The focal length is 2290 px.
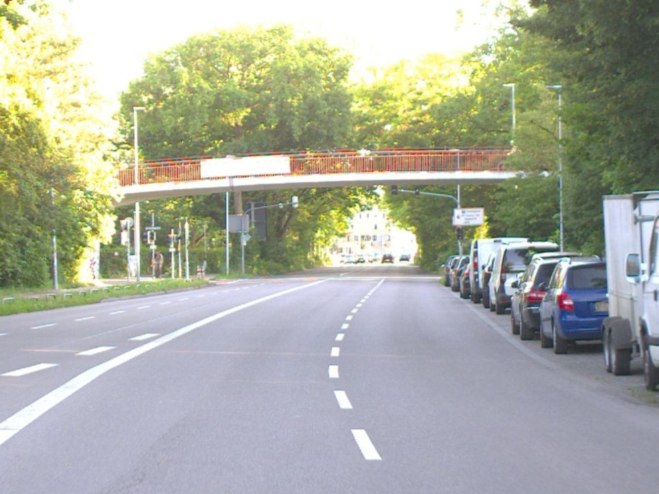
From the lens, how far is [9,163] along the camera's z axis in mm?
79004

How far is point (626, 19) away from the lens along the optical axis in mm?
39650

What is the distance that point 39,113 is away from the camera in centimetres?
7771

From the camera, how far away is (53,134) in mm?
77979

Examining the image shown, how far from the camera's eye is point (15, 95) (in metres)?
77.7

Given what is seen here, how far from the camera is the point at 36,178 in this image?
7850 centimetres
